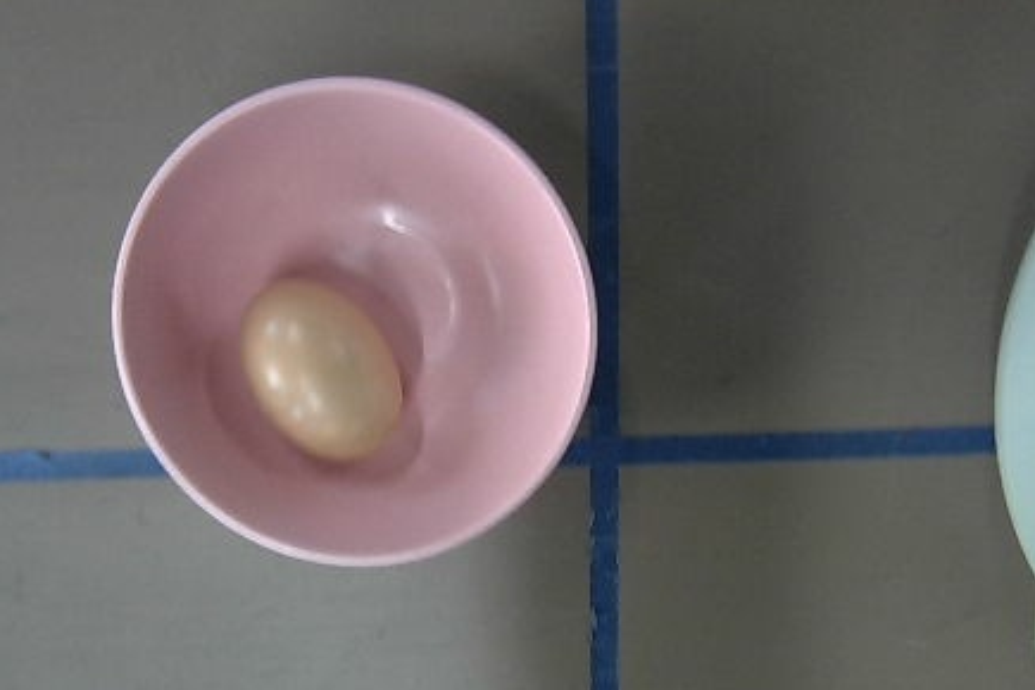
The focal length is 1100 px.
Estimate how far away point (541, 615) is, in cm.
38.5
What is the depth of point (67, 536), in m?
0.377
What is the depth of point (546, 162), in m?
0.346
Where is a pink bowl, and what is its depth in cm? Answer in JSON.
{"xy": [372, 184], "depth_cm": 32.9}
